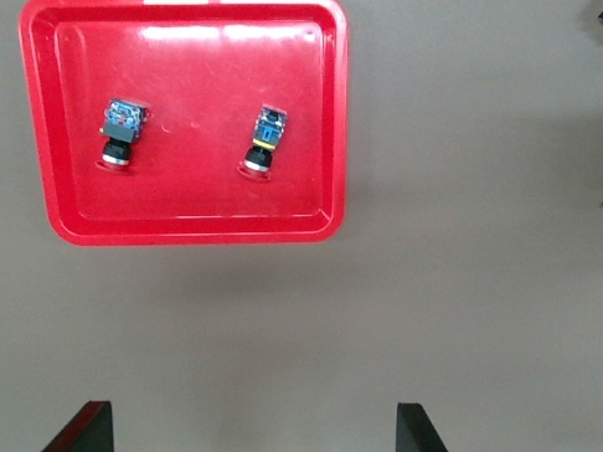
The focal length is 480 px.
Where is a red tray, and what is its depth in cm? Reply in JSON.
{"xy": [184, 221], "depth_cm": 56.2}
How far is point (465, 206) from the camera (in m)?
0.575
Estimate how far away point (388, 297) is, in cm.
60.5
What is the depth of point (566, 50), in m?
0.528
